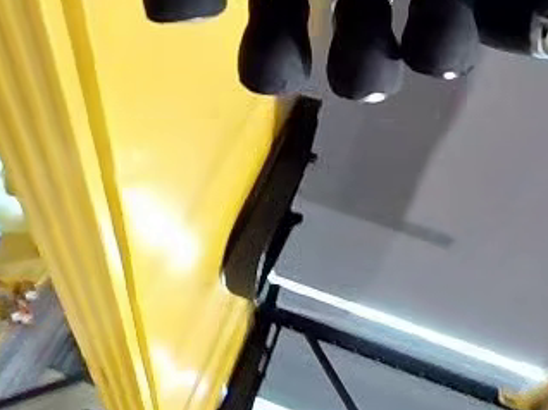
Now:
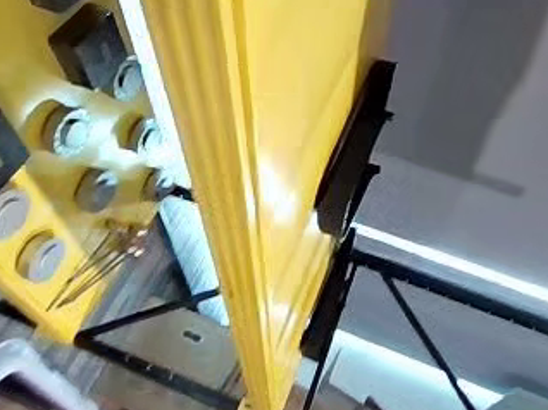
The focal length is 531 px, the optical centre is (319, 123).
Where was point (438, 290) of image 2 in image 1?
[368, 353]
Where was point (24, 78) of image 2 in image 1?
out of view
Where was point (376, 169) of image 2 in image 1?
[298, 217]
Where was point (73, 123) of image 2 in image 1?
out of view
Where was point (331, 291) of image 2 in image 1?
[250, 358]
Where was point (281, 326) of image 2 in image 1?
[184, 405]
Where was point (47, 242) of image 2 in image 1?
out of view
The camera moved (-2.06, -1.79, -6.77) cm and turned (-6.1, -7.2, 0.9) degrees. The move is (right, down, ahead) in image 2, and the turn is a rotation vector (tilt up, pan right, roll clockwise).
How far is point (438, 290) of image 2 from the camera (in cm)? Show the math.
In image 1: (368, 353)
Lens distortion: small
Corrected for the turn = (368, 353) rotated by (6.1, 7.2, -0.9) degrees = (436, 291)
Shift in x = 436 - 438 = -2 px, too small to triangulate
Depth by eye ≈ 131.2 cm
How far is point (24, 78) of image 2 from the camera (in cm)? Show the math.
In image 1: out of view, so can't triangulate
Depth by eye ≈ 74.8 cm
